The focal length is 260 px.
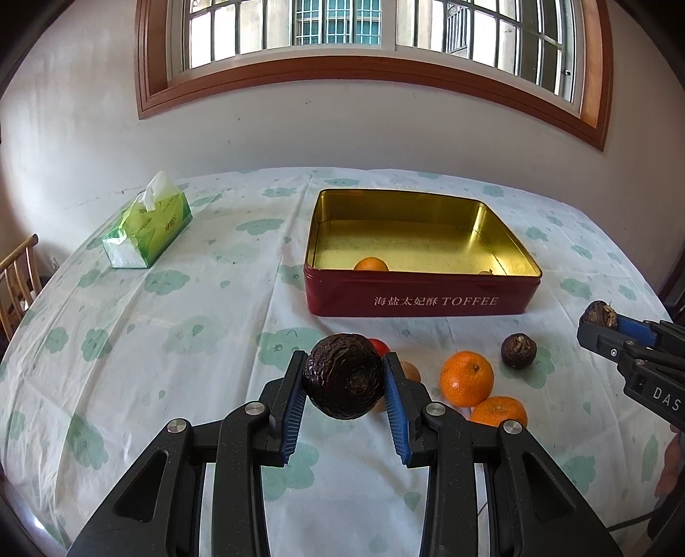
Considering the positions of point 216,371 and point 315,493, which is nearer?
point 315,493

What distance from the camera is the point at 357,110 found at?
0.558 meters

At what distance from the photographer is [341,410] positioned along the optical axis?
101mm

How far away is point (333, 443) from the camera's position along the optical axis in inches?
6.04

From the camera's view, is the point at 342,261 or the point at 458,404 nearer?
the point at 458,404

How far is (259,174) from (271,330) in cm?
43.9

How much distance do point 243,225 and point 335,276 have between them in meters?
0.223

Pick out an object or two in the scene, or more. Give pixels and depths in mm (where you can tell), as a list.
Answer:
- red toffee tin (422, 295): 218 mm
- dark wrinkled water chestnut (343, 381)
- wooden chair (17, 274)
- green tissue box (148, 224): 282 mm

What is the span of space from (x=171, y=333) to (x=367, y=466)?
0.209m

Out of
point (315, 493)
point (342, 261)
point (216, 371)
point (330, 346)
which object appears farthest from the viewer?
point (342, 261)

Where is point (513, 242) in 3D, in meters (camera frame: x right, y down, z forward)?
(0.203, -0.057, 0.264)

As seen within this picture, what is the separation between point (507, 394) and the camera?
174 mm

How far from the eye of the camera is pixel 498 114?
1.676ft

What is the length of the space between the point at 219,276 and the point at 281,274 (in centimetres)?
7.3

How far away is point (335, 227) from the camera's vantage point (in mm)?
351

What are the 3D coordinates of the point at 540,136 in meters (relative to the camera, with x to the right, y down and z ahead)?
(0.586, -0.460, 0.521)

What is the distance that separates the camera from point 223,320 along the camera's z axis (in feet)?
0.749

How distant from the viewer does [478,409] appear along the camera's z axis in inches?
5.75
